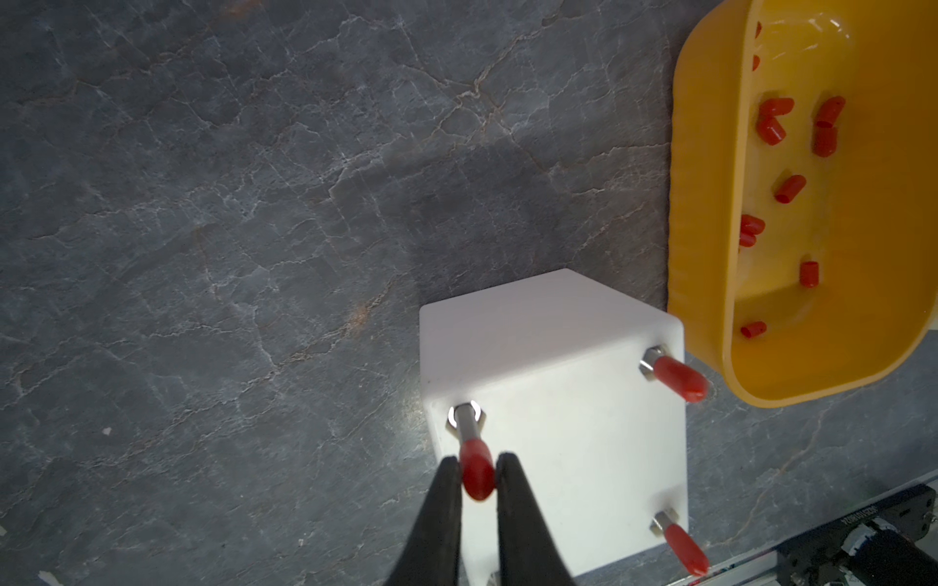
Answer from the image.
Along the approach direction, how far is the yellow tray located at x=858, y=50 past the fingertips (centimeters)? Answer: 20.6
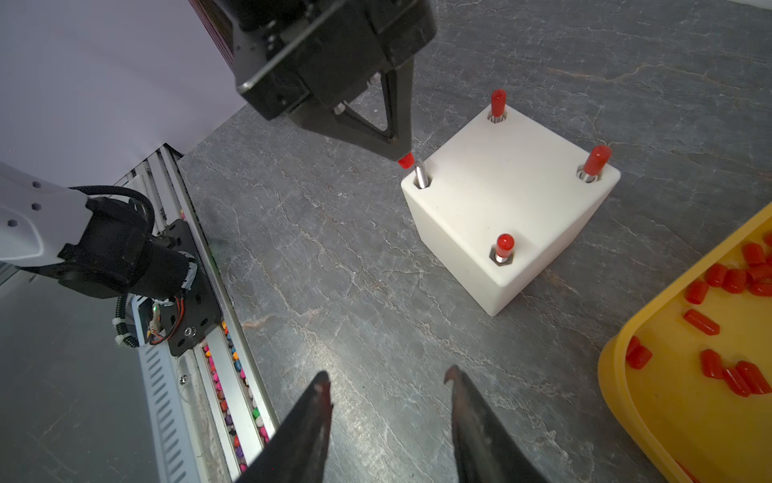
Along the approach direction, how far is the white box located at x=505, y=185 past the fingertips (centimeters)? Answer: 12.6
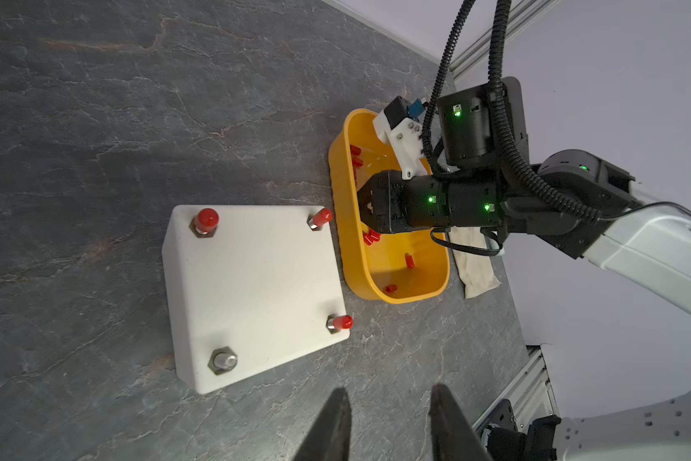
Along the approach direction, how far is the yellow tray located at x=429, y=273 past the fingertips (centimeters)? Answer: 30.5
